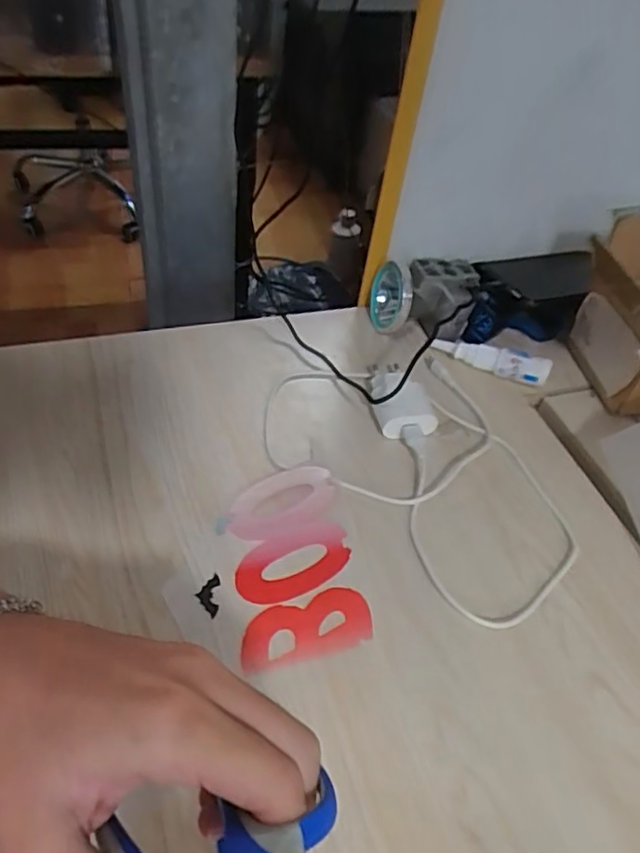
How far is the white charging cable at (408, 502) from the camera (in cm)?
45.5
